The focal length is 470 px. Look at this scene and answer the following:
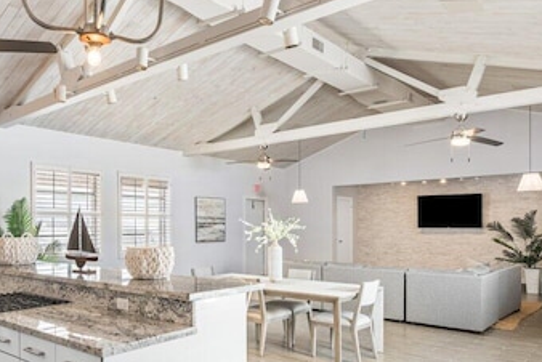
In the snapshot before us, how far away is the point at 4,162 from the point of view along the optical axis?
6.52 meters

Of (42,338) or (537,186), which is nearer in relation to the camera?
(42,338)

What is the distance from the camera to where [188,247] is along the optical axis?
31.7 ft

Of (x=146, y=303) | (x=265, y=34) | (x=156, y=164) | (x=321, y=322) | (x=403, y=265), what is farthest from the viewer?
(x=403, y=265)

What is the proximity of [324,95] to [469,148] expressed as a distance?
126 inches

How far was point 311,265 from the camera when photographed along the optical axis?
750 centimetres

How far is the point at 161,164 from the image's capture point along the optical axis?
920 cm

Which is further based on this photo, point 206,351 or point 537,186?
point 537,186

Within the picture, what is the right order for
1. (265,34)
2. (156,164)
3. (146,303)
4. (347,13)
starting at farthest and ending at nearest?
(156,164), (347,13), (265,34), (146,303)

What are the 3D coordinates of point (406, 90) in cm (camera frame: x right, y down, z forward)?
(217, -146, 863)

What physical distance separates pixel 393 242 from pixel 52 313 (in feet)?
33.1

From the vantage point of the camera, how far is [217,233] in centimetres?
1050

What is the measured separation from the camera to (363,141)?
449 inches

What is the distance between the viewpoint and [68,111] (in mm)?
6955

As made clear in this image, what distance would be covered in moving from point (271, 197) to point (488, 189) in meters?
4.71

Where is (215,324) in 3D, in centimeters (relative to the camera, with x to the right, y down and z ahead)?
(-31, 80, 255)

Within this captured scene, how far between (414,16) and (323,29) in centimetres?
163

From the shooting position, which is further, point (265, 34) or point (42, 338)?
point (265, 34)

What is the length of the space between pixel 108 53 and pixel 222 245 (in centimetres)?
583

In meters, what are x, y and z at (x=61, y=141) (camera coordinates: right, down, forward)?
(-3.44, -0.65, 7.38)

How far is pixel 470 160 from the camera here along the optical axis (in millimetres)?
10300

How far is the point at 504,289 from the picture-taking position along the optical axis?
7.39m

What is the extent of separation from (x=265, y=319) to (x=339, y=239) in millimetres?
7335
